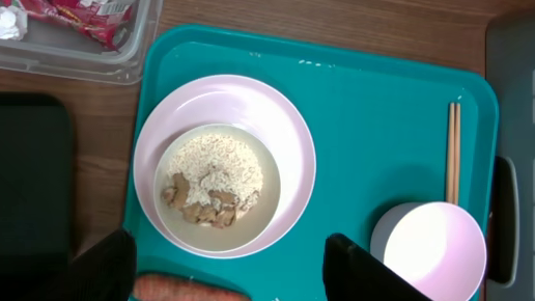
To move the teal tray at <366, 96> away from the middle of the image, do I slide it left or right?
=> right
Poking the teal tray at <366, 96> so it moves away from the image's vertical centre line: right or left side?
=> left
